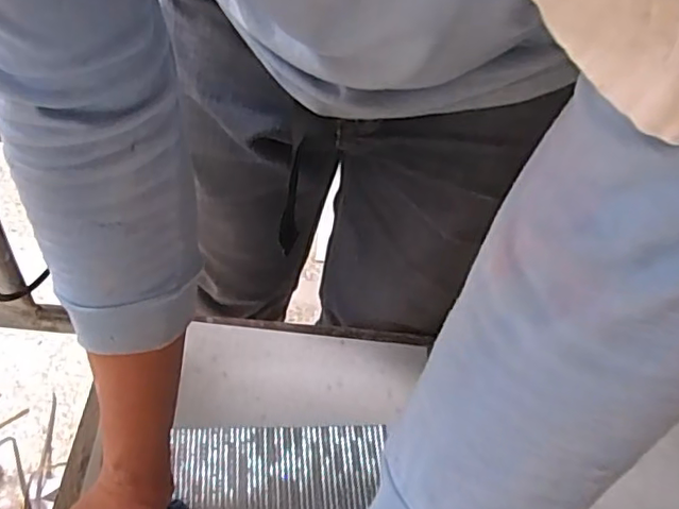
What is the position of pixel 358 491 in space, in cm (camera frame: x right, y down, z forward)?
(1.4, 20.2, 50.3)

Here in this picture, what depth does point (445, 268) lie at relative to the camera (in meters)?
0.572

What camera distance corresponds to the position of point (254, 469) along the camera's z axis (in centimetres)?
50.3

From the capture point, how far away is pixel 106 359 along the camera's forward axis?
0.374 metres

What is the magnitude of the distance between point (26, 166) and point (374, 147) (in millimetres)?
276

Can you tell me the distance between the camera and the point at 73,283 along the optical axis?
1.109 feet

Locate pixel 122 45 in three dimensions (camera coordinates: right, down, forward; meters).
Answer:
(-0.103, -0.097, 0.286)

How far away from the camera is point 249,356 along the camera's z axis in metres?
0.600

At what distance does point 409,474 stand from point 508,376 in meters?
0.075

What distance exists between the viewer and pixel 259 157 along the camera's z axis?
529mm

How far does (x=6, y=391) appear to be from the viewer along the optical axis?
3.486ft

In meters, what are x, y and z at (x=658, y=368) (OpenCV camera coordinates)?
(0.099, 0.038, 0.213)

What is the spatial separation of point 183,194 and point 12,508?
84.4 centimetres

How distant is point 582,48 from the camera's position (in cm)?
18.6

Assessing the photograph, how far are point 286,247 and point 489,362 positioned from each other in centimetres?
33.1

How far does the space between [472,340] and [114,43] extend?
8.15 inches

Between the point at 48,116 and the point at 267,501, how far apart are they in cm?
34.9

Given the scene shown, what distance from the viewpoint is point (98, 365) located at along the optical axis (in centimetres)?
37.5
